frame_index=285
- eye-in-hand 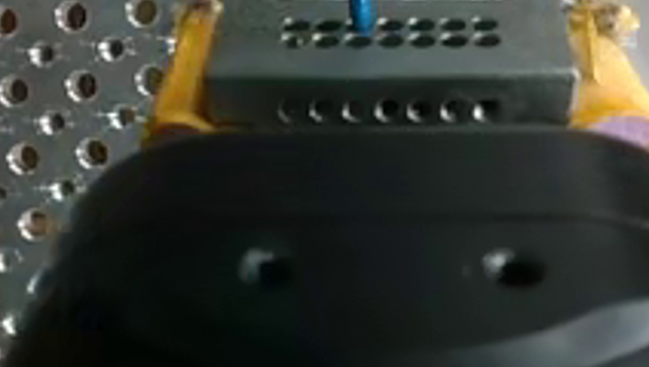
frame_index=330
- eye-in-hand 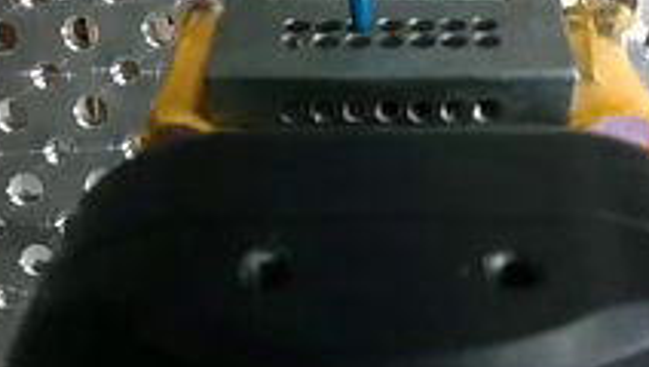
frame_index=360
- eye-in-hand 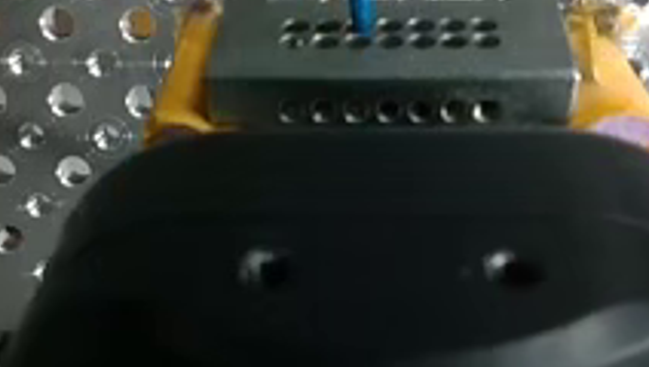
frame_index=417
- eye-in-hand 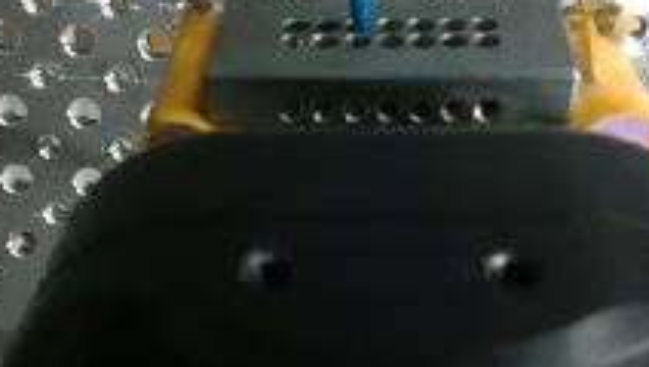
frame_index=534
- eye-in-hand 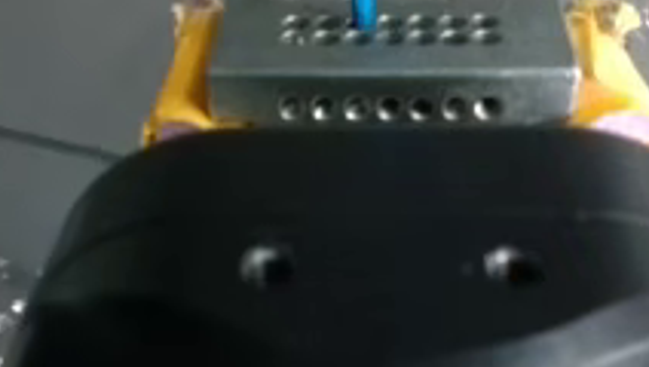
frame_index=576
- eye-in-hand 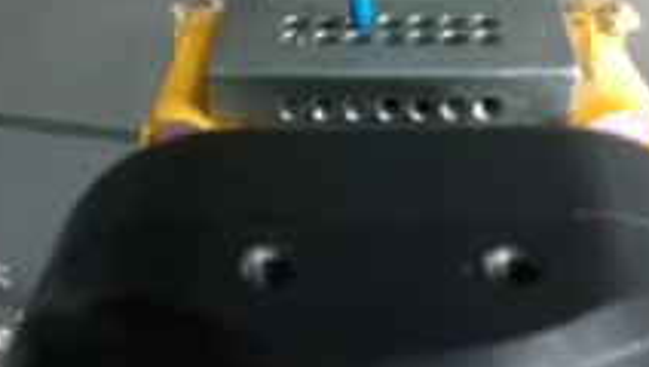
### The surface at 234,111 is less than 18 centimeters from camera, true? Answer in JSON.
{"value": true}

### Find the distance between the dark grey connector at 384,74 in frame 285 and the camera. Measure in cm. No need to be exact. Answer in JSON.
{"value_cm": 12}

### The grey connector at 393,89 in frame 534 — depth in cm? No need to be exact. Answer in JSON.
{"value_cm": 12}

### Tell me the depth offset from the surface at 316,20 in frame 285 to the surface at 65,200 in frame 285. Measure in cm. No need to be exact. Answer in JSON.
{"value_cm": 15}

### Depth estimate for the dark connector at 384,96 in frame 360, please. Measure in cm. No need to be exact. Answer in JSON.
{"value_cm": 12}

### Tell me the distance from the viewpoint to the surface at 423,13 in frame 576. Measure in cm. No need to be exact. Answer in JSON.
{"value_cm": 13}

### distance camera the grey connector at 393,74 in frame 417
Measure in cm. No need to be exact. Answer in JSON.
{"value_cm": 12}

